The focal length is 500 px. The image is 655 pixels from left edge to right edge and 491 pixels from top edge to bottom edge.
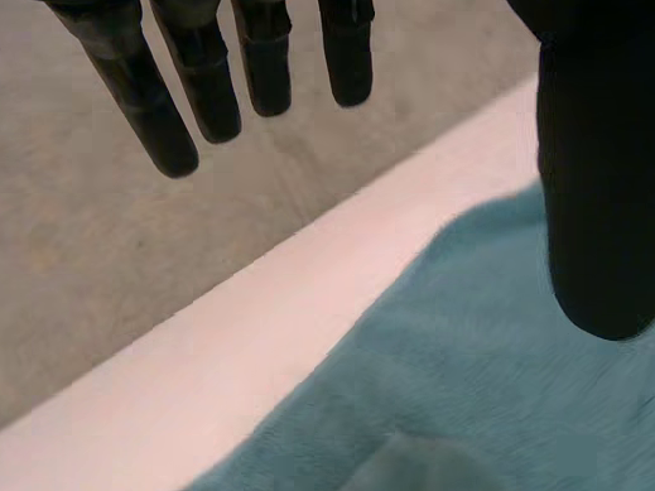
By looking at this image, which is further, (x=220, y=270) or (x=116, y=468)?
(x=220, y=270)

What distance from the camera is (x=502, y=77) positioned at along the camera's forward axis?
815 mm

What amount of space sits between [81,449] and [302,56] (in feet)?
1.750

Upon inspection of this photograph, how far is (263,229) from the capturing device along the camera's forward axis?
69.4 centimetres

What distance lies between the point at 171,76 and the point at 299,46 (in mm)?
175

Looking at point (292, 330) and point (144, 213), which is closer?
point (292, 330)

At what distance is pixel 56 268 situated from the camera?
60.2cm

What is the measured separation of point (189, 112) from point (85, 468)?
0.409 metres

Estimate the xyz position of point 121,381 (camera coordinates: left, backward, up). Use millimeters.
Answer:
(230, -564, -153)

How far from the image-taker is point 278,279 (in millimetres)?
601

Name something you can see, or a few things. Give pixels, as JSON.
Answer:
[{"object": "towel", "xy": [520, 431]}]

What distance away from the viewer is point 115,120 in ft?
1.975

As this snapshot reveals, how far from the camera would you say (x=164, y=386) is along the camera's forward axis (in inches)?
20.01

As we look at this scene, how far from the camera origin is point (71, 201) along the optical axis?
0.597 metres

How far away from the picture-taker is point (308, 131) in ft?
2.289

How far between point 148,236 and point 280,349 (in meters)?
0.275

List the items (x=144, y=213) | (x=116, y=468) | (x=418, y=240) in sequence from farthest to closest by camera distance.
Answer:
(x=144, y=213)
(x=418, y=240)
(x=116, y=468)

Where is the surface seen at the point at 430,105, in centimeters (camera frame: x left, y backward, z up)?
(-16.2, -76.8, 21.8)
